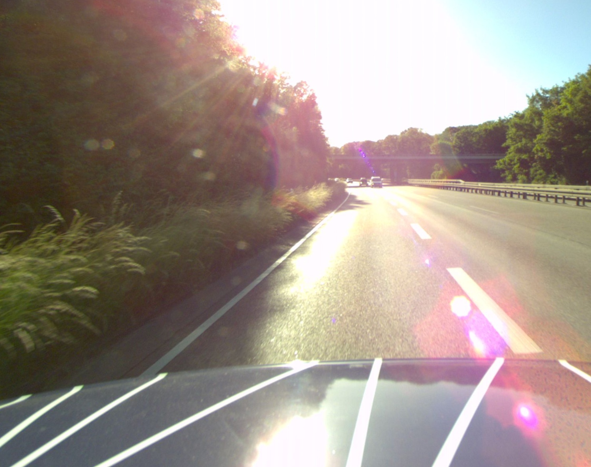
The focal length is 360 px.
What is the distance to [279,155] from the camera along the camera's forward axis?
2665 cm

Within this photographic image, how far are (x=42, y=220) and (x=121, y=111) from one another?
229 inches

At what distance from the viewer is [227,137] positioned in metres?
20.5

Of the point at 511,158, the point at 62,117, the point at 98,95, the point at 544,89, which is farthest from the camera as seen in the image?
the point at 511,158

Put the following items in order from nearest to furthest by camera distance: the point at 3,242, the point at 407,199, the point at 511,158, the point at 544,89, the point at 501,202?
the point at 3,242 < the point at 501,202 < the point at 407,199 < the point at 544,89 < the point at 511,158

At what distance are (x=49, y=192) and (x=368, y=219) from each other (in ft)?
31.9

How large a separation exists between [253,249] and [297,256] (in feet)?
3.58

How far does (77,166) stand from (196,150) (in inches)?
276

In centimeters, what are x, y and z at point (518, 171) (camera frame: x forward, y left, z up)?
(5373, -3805, 1013)

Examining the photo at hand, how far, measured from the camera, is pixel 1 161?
24.9ft

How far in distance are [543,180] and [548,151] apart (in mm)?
5367

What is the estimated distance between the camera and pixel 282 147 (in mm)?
26988

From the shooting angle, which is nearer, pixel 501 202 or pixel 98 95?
pixel 98 95

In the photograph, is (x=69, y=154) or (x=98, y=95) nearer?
(x=69, y=154)

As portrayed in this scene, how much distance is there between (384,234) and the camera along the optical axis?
10289 mm

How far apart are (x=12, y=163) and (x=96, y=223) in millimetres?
2081

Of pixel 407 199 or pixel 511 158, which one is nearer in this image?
pixel 407 199

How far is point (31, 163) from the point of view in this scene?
822 cm

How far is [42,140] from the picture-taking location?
860 cm

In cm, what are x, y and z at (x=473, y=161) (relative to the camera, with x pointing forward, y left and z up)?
(7101, -3904, 1536)

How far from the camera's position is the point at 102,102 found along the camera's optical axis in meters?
10.7

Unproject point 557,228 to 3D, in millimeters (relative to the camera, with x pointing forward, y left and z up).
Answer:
(9051, -7543, 40)

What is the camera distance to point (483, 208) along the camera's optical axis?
15461 mm
